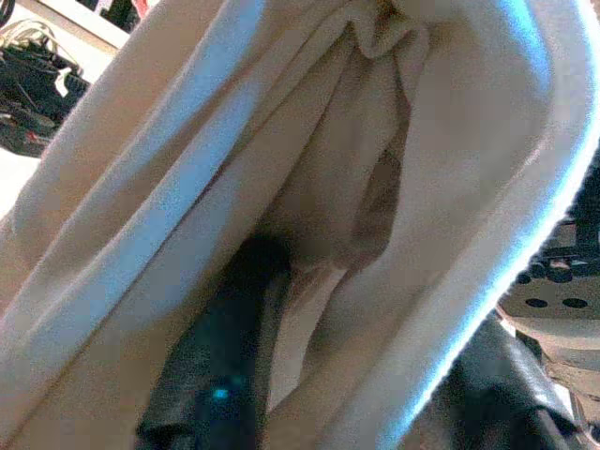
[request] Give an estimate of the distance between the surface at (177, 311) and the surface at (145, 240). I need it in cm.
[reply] About 1.7 cm.
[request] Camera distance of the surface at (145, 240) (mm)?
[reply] That's 63 mm.
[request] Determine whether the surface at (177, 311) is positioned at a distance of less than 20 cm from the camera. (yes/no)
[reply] Yes.
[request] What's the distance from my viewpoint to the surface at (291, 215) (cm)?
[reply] The camera is 8.7 cm from the surface at (291, 215).
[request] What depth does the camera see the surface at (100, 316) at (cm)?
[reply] Close to 6.4 cm.
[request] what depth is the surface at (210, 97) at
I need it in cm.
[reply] Somewhere near 6.5 cm.
